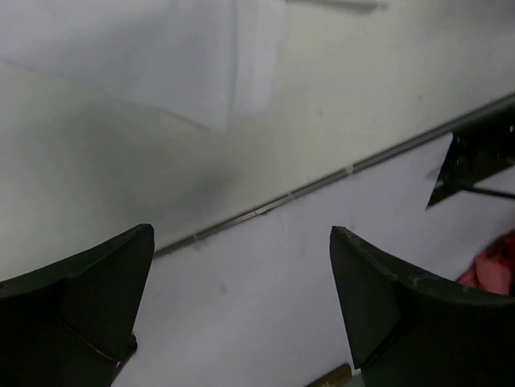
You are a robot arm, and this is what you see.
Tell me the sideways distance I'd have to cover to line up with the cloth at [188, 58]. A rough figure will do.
0.03m left
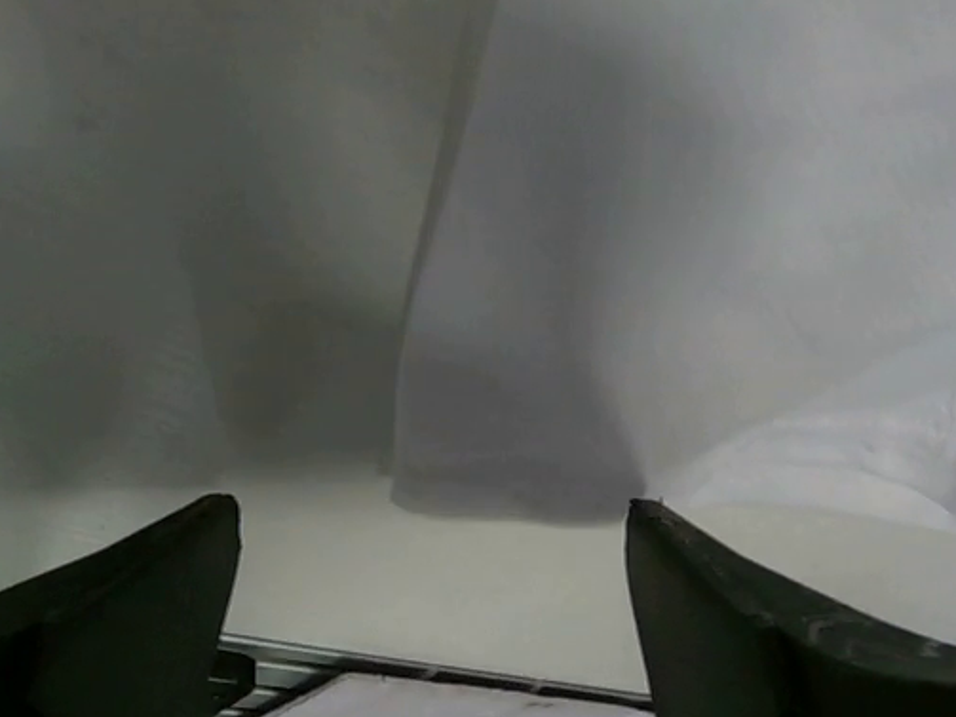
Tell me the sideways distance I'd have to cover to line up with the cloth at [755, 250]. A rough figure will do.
0.05m right
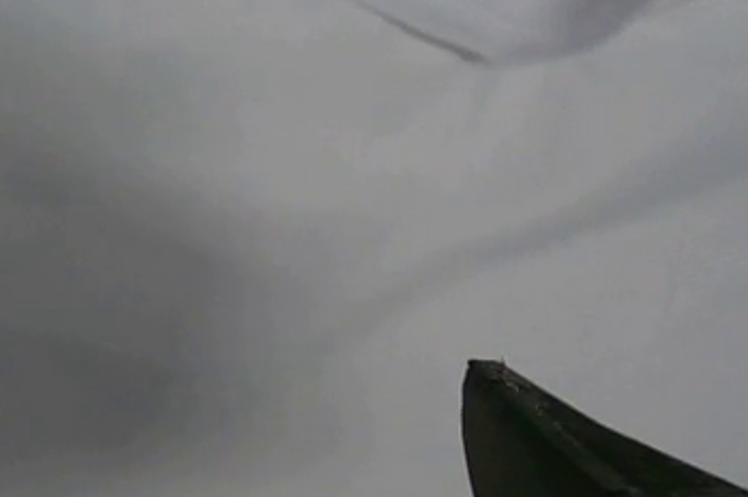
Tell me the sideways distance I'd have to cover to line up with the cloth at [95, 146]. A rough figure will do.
0.04m left
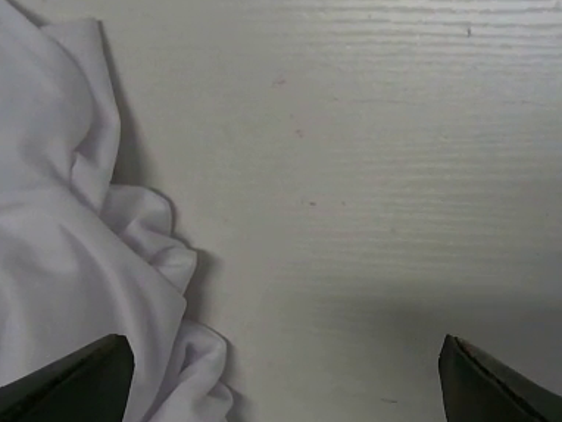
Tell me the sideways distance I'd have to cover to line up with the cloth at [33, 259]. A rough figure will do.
0.11m left
